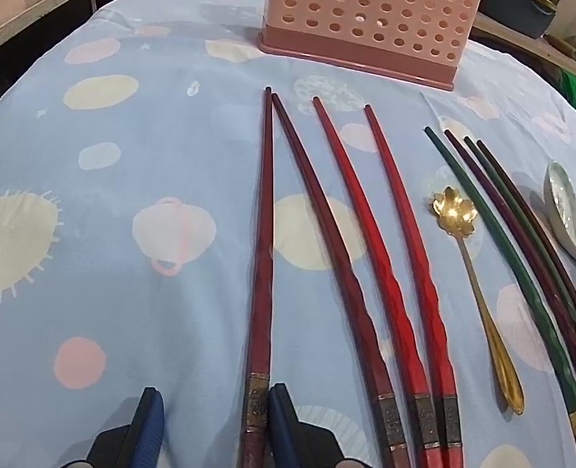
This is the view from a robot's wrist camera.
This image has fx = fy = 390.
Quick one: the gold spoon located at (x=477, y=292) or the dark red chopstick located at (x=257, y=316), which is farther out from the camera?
It would be the gold spoon.
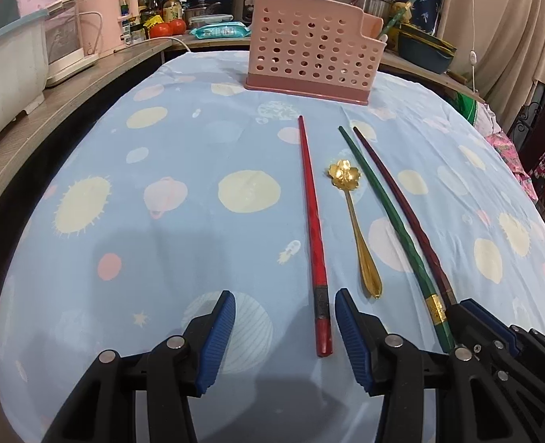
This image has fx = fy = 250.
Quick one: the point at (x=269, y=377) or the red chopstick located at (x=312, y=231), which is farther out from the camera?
It would be the red chopstick located at (x=312, y=231).
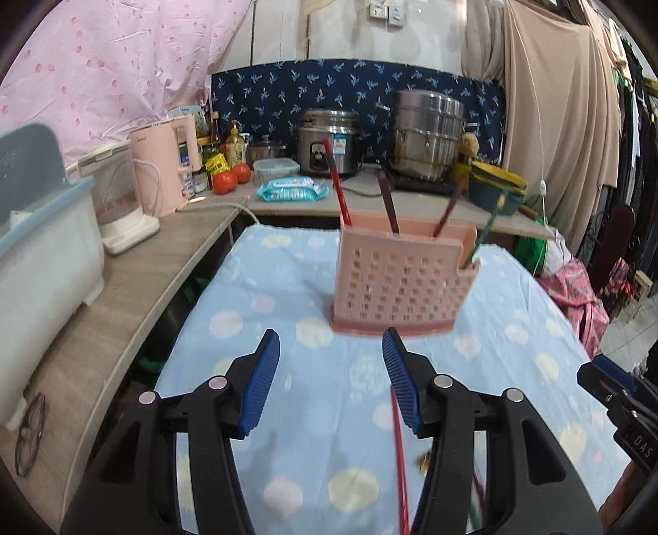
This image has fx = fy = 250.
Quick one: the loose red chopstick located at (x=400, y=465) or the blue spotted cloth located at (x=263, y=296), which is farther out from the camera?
It would be the blue spotted cloth.
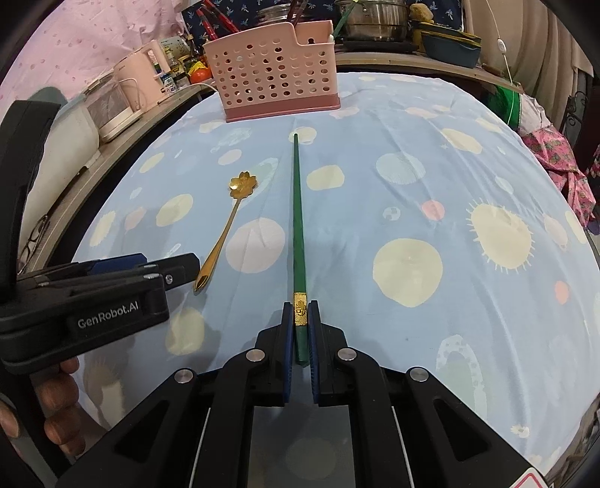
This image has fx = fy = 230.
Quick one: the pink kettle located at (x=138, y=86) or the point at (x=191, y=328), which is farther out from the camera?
It would be the pink kettle located at (x=138, y=86).
